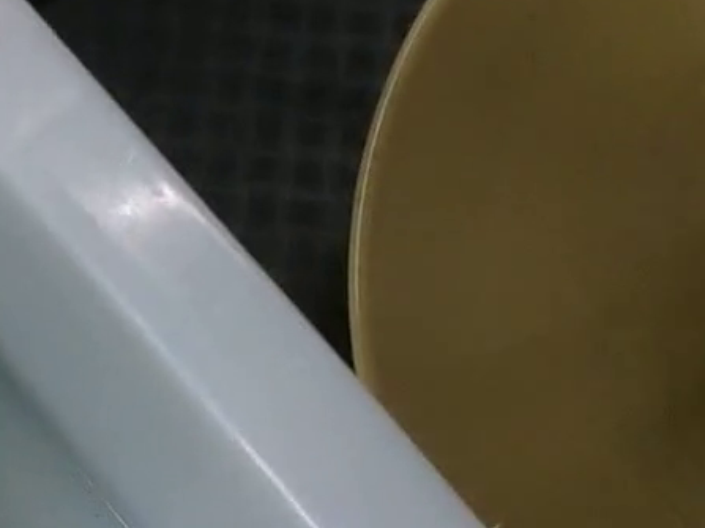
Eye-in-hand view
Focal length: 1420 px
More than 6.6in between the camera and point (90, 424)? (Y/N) Y
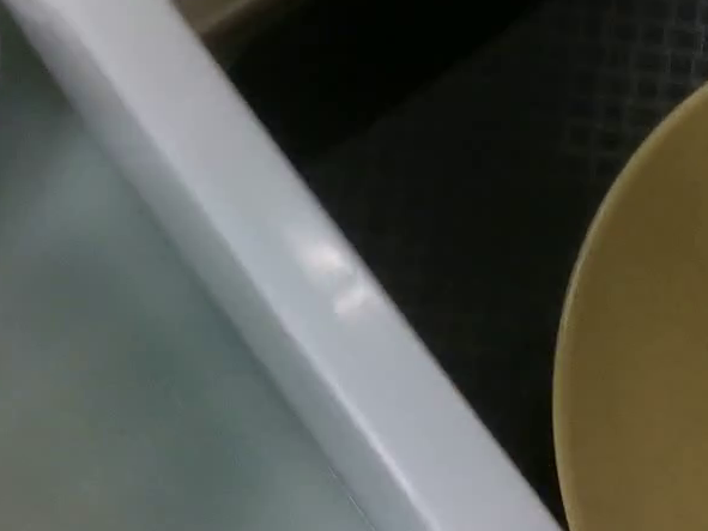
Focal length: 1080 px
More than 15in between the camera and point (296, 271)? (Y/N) N
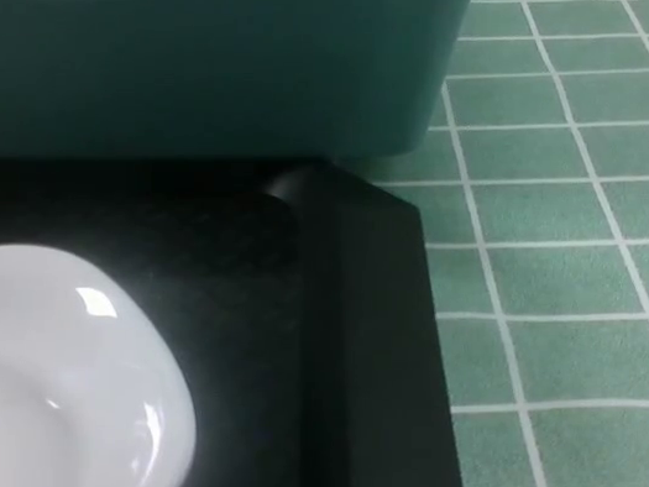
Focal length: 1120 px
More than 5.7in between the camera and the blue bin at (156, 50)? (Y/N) Y
